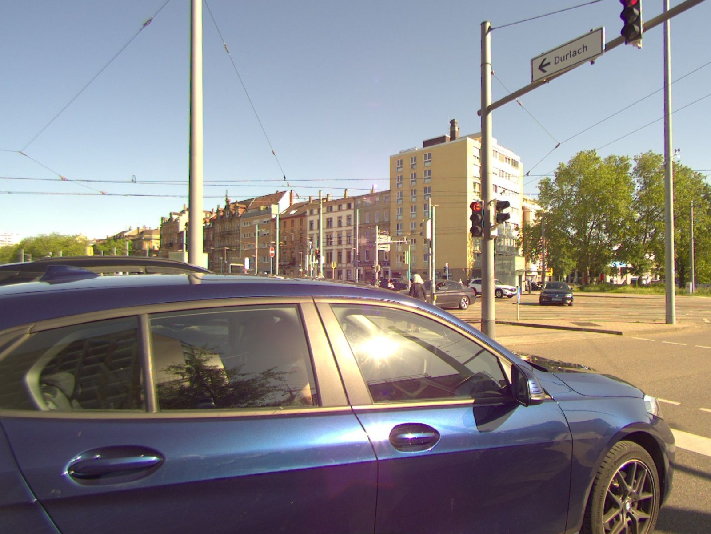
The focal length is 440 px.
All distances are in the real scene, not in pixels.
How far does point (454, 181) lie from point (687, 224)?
32130 mm

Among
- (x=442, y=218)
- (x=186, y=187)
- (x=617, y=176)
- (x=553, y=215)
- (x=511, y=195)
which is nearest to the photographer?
(x=186, y=187)

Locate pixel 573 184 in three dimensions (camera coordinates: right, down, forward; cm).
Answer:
(3491, -1275, 6863)

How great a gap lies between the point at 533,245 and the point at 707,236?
25890 millimetres

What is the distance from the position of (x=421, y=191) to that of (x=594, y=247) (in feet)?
90.4

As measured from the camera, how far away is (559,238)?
64.4 metres

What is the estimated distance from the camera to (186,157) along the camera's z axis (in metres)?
8.60

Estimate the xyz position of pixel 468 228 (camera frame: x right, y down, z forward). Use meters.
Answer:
(2.63, -0.85, 10.06)

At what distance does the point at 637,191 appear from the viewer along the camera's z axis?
194ft

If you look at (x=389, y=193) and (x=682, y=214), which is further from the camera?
(x=389, y=193)

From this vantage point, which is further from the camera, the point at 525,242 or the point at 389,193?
the point at 389,193

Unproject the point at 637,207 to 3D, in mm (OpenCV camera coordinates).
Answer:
(38816, -7848, 58658)

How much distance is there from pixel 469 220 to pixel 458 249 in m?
59.2

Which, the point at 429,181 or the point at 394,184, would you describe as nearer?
the point at 429,181

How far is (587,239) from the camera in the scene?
2417 inches

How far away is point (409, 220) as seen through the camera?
74874 millimetres

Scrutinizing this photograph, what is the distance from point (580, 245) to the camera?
217 feet

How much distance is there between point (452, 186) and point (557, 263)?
19950 mm

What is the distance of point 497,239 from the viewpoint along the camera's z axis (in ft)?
237

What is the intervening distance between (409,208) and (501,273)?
2715cm

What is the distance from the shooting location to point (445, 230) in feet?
228

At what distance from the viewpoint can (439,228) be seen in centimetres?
7021

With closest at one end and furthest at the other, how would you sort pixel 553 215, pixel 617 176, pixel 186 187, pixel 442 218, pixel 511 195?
1. pixel 186 187
2. pixel 617 176
3. pixel 553 215
4. pixel 442 218
5. pixel 511 195
